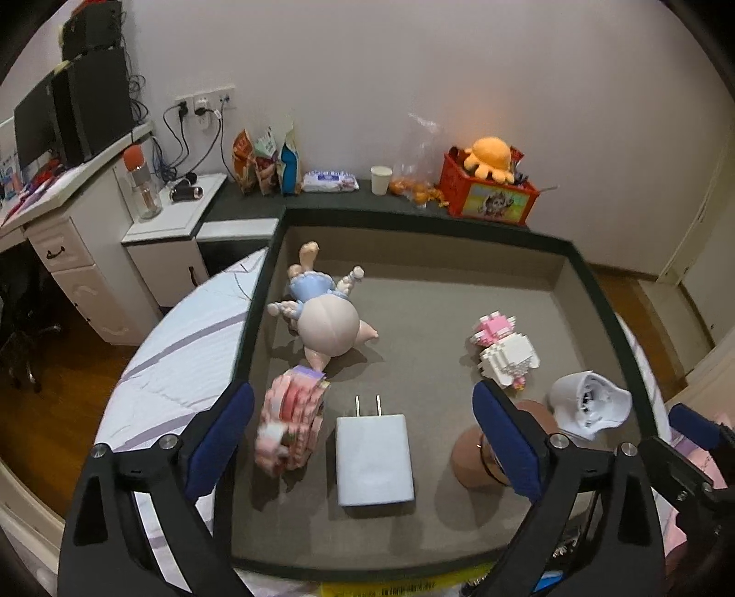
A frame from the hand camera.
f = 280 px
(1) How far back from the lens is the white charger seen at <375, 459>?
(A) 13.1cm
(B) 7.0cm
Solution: A
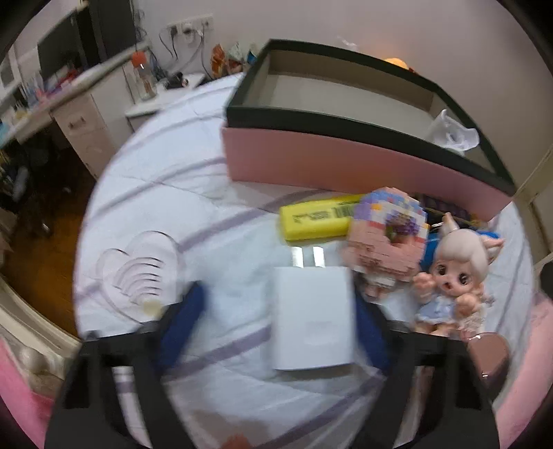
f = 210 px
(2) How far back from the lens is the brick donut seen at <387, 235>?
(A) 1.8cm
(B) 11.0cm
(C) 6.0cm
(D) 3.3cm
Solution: B
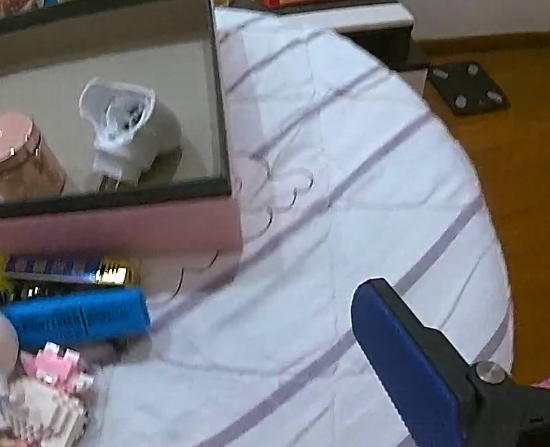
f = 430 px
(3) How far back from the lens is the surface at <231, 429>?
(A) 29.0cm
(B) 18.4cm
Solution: B
